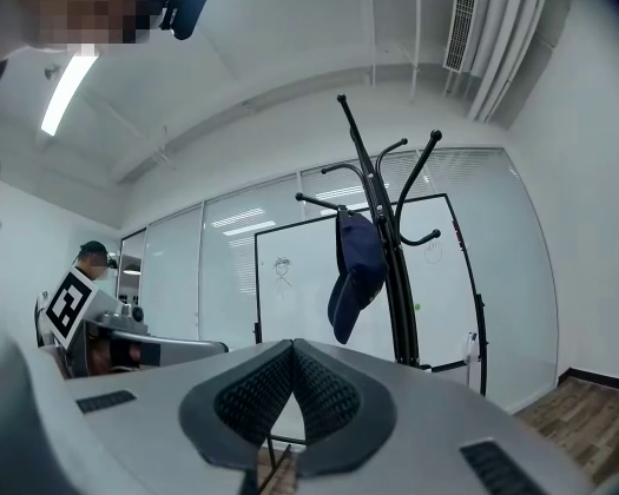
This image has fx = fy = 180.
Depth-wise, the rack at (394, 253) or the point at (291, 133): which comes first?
The rack at (394, 253).
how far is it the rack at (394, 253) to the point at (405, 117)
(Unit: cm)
Around 189.8 cm.
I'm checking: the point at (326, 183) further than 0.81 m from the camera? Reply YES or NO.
YES.
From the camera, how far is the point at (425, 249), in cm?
Around 82.7 cm.
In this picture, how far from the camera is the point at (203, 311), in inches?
Around 54.3 in.
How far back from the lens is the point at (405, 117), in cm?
Around 147.5 cm.
